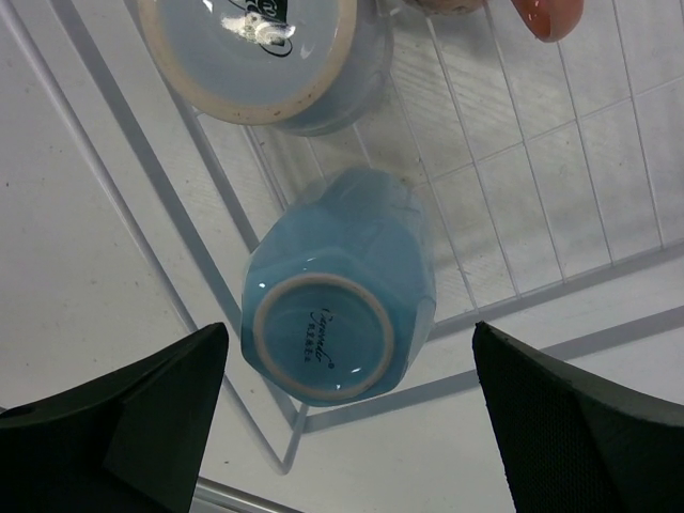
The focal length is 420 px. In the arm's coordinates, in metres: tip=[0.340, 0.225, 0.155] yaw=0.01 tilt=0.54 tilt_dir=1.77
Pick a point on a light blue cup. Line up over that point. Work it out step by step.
Light blue cup: at (337, 294)
Going straight down, the gripper lands at: (346, 313)
Gap right in the image: about -0.001 m
Gap up in the image: about 0.014 m
Image right, in the arm's axes = (cos(yaw), sin(yaw)) = (cos(0.01), sin(0.01)) = (1.000, 0.010)
Image up, in the arm's axes = (-sin(yaw), cos(yaw)) = (-0.010, 1.000)
Move = gap right * image right + gap up * image up = -0.001 * (1.000, 0.010) + 0.014 * (-0.010, 1.000) = (-0.001, 0.014) m
New position = tip + move = (0.340, 0.225) + (-0.001, 0.014) = (0.339, 0.239) m
Length of the move = sqrt((-0.001)^2 + 0.014^2) = 0.014 m
Lined up already (within 0.02 m)? 0.014 < 0.02, so yes
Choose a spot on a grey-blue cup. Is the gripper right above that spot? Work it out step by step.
Grey-blue cup: at (268, 55)
Going straight down, the gripper lands at: (346, 313)
Gap right in the image: about -0.024 m
Gap up in the image: about 0.084 m
Image right, in the arm's axes = (cos(yaw), sin(yaw)) = (cos(0.01), sin(0.01)) = (1.000, 0.010)
Image up, in the arm's axes = (-sin(yaw), cos(yaw)) = (-0.010, 1.000)
Move = gap right * image right + gap up * image up = -0.024 * (1.000, 0.010) + 0.084 * (-0.010, 1.000) = (-0.025, 0.084) m
New position = tip + move = (0.340, 0.225) + (-0.025, 0.084) = (0.315, 0.309) m
Length of the move = sqrt((-0.025)^2 + 0.084^2) = 0.088 m
Lined up (within 0.02 m)? 0.088 >= 0.02, so no
